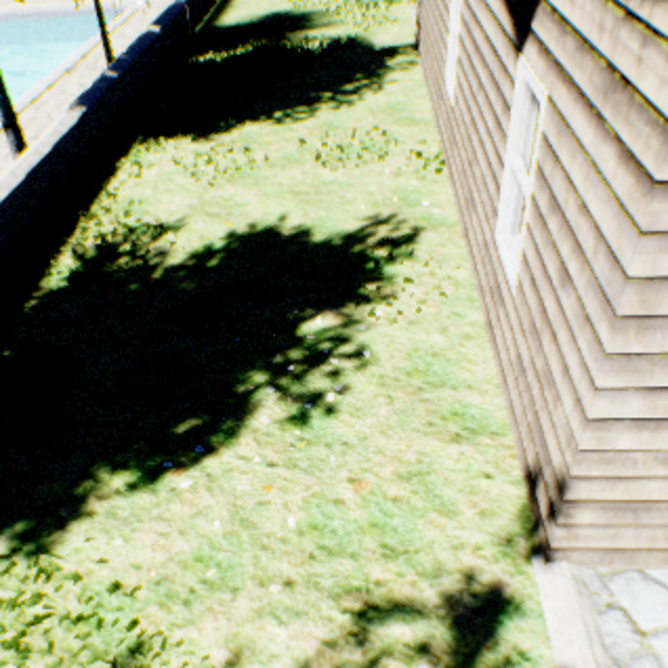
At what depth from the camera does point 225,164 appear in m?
11.3

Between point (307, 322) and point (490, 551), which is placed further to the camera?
point (307, 322)

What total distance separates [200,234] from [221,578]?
18.6ft

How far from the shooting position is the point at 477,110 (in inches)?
310

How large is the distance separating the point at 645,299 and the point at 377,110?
34.7ft

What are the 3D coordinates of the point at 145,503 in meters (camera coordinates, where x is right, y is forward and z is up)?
(-1.54, 5.30, -1.39)

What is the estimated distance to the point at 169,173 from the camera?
36.6 ft

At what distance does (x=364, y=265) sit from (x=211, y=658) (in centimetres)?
530

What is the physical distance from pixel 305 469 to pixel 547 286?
2.37 meters

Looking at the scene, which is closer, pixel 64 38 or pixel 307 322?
pixel 307 322

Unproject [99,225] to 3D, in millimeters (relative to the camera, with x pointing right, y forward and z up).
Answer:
(-3286, 9609, 1456)

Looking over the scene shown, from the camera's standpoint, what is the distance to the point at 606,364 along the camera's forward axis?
3662 mm

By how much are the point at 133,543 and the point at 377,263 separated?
466cm

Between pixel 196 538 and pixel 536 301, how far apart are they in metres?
3.12

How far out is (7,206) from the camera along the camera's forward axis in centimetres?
870

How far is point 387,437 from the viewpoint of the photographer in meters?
5.85

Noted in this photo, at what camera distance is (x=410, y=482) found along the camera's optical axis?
5406 mm

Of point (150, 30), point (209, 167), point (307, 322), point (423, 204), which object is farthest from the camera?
point (150, 30)

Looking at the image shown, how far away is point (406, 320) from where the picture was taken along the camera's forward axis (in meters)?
7.38

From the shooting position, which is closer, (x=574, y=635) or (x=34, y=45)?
(x=574, y=635)

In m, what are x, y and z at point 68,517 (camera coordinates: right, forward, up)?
(-2.15, 5.20, -1.49)

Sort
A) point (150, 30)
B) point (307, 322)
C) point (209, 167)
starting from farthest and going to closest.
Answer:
point (150, 30) → point (209, 167) → point (307, 322)

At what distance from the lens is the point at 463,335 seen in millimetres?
7110
